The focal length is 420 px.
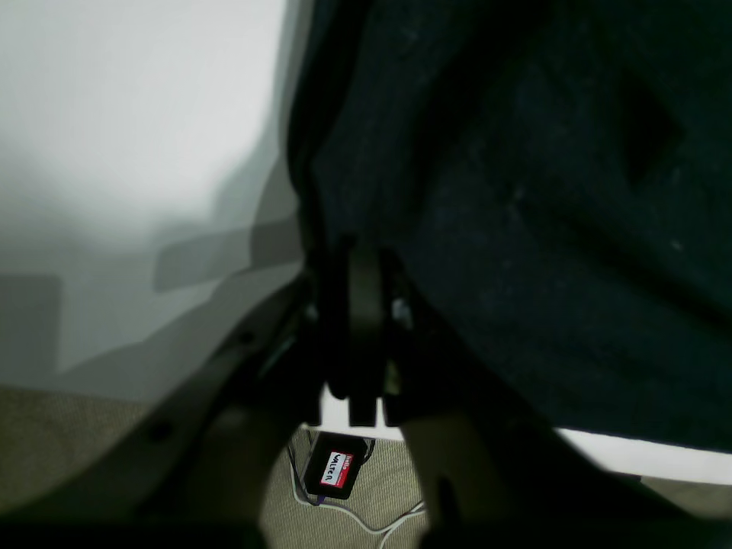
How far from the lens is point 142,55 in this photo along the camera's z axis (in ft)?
0.36

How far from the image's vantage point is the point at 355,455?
0.85 metres

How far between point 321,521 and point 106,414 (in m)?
0.54

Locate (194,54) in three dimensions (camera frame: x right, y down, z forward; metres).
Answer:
(-0.048, -0.061, 0.114)

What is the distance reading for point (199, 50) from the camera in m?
0.11

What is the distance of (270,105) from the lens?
0.403 feet

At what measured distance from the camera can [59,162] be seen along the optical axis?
0.370 ft

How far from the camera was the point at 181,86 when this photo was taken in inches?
4.53

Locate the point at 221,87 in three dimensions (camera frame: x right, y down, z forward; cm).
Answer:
(-4.2, -5.4, 11.8)

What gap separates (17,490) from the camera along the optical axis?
0.71 metres

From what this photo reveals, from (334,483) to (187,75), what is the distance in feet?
2.86

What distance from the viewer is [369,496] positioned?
1.00 metres

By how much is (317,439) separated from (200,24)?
83.8 cm

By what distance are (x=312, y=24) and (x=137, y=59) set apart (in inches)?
1.94

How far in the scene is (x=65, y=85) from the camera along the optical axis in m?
0.11

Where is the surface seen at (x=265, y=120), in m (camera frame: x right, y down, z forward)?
(-0.030, -0.047, 0.124)
